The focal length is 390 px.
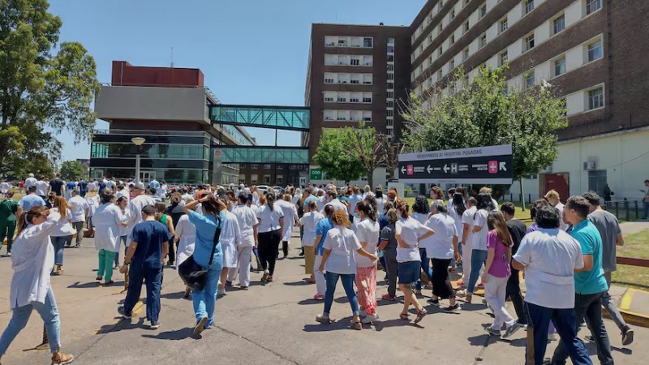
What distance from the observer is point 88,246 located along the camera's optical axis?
40.5 feet

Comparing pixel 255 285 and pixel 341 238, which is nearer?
pixel 341 238

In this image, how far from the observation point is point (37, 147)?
32656 mm

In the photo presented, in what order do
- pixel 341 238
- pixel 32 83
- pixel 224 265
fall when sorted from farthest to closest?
pixel 32 83
pixel 224 265
pixel 341 238

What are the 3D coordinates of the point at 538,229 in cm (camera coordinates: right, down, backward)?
(221, 49, -407)

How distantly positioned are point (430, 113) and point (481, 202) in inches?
577

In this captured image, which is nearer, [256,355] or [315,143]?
[256,355]

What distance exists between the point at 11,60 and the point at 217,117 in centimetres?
3222

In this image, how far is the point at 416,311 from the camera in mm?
6316

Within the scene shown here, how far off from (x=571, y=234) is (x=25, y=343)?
260 inches

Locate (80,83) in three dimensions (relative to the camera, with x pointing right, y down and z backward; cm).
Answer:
(-2068, -843, -3334)

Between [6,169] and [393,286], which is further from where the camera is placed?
[6,169]

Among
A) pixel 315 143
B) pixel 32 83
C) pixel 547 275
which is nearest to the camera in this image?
pixel 547 275

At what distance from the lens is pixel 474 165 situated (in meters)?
13.2

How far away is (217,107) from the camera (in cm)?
5950

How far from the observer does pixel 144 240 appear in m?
5.70

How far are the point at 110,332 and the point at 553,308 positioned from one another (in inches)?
212

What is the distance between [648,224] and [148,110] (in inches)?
2298

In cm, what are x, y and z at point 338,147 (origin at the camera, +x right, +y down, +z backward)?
(155, -386, -4300)

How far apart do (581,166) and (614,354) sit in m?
25.0

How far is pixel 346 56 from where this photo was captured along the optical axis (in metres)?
57.3

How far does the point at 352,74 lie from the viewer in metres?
57.2

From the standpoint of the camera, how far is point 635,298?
671 cm
